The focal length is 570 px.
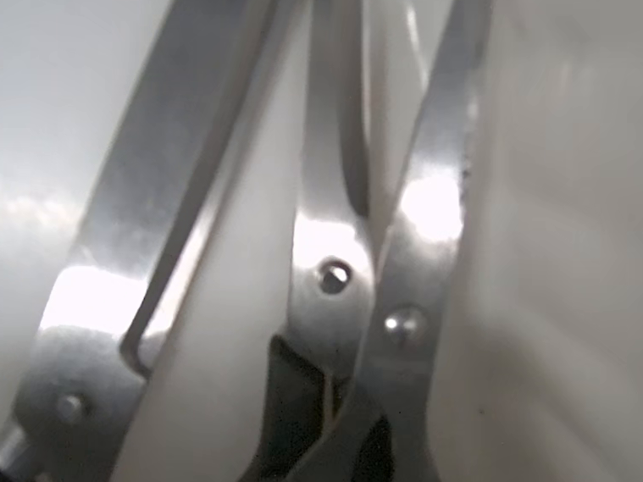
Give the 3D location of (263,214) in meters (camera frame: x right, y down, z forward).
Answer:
(-0.010, -0.003, 0.098)

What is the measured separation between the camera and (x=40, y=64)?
0.087 metres

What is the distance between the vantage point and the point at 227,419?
0.323 ft

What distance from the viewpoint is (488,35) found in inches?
3.85

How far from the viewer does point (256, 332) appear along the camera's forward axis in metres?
0.099

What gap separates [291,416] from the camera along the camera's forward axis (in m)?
0.093

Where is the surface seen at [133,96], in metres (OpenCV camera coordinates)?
(-0.026, -0.018, 0.084)

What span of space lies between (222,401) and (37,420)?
0.097 feet

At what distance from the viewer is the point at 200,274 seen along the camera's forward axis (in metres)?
0.097

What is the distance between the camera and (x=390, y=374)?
0.299ft

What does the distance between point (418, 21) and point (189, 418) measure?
0.072 metres

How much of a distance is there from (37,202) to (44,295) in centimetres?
1.3

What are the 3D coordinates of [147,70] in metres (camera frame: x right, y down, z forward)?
(-0.024, -0.021, 0.084)

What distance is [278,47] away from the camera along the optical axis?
0.095 m

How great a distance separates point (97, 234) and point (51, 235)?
0.011 m

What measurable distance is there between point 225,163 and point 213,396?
3.7 centimetres

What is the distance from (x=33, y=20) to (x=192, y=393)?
58mm

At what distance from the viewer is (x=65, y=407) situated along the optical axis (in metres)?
0.086
